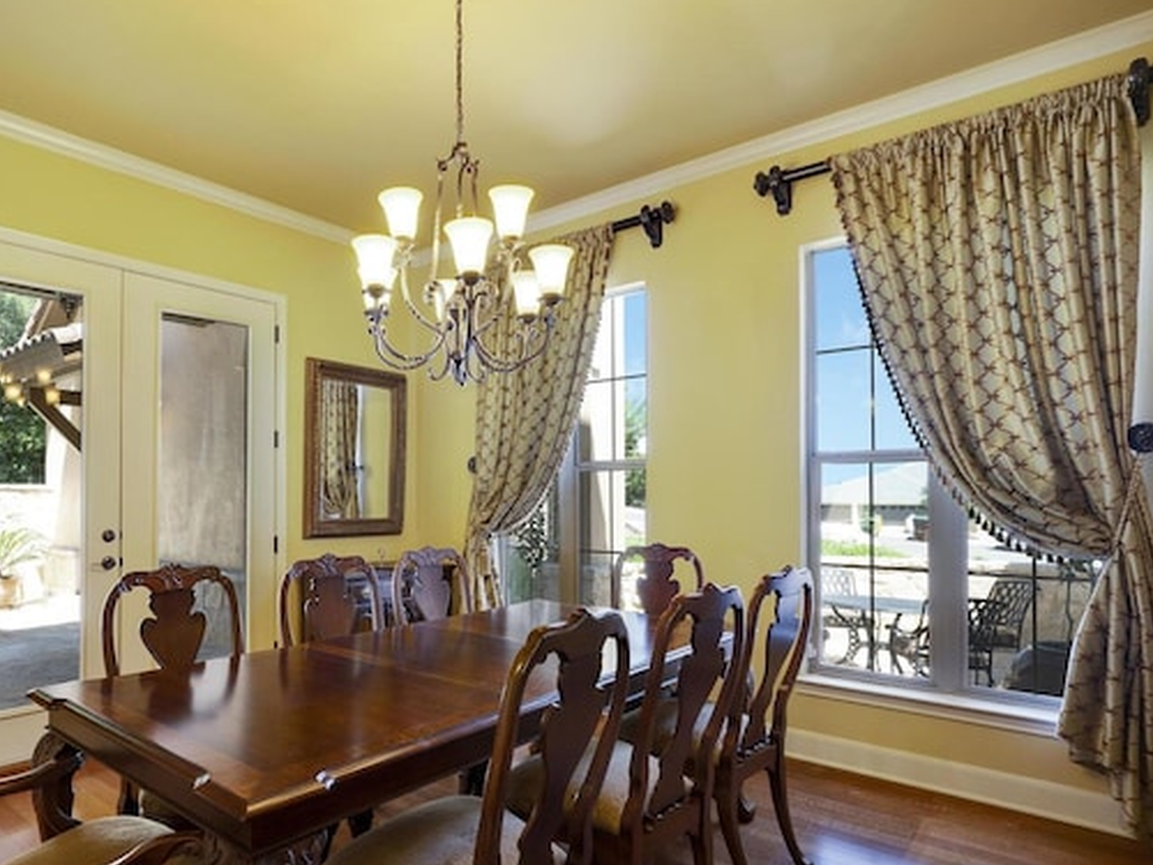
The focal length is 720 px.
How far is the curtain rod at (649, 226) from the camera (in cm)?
384.0
